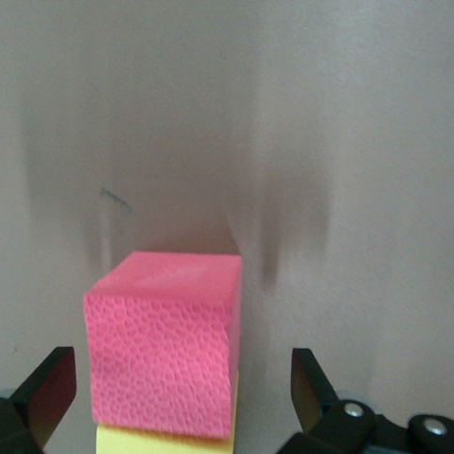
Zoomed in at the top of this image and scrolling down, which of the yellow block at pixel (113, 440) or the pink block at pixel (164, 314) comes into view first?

the pink block

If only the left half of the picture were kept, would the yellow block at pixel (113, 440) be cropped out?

no

